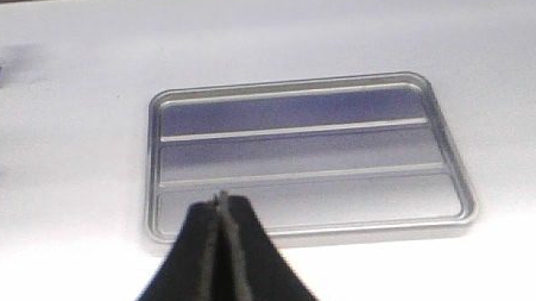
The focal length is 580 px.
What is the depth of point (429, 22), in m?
0.547
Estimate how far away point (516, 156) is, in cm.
44.1
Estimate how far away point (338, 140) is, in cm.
46.2
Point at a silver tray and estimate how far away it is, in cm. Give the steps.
Position in the image: (338, 156)
Edge pixels: (149, 169), (455, 148)
Size in pixels = √((455 − 149)² + (169 − 148)²) = 307 px
True size ≈ 23.5 cm
Depth = focal length × true size / size in pixels = 580 × 23.5 / 307 = 44.4 cm
